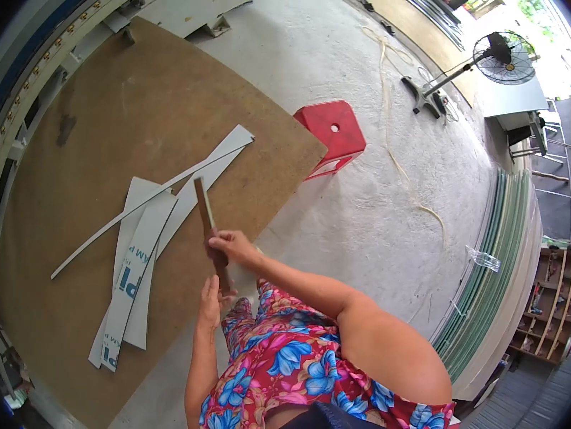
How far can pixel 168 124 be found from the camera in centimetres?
58.8

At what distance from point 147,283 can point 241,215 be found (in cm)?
36.8

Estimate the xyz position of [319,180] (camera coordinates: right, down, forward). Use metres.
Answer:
(0.194, -0.192, 1.235)

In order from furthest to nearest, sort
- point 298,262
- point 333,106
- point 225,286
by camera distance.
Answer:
point 298,262 → point 333,106 → point 225,286

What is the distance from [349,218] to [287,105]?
0.786 metres

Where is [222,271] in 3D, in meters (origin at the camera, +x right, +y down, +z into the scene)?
(-0.134, 0.122, 0.448)

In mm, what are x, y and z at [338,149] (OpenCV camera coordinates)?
(210, -258, 839)

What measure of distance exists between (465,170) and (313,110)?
1607mm

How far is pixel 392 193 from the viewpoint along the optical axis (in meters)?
1.348

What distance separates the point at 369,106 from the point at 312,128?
769 mm

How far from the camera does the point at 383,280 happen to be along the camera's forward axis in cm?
130.5

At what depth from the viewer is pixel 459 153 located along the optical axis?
143.8 cm

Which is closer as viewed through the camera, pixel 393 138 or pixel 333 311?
pixel 333 311

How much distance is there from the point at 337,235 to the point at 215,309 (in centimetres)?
97.8

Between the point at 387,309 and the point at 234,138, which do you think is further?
the point at 387,309

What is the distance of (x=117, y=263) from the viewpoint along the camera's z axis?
0.521 m

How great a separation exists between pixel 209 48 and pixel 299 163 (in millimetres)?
1094

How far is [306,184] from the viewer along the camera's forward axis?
1212 mm

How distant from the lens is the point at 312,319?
16.21 inches

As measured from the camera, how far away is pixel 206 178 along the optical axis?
60.2 cm

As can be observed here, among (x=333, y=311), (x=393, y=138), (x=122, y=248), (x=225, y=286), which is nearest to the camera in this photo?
(x=333, y=311)

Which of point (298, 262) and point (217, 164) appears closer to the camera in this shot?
point (217, 164)

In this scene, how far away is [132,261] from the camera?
1.744ft
